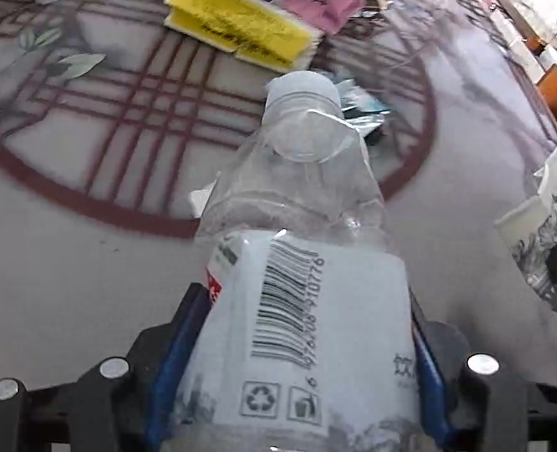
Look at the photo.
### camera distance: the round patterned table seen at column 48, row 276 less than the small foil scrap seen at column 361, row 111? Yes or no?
yes

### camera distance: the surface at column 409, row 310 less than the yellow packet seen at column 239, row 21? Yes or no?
yes

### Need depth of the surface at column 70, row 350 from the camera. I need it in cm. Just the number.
14.9

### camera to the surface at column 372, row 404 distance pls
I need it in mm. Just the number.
76

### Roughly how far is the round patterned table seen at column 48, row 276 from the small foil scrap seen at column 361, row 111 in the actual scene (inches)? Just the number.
7.9

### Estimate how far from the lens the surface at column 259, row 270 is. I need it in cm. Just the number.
9.0

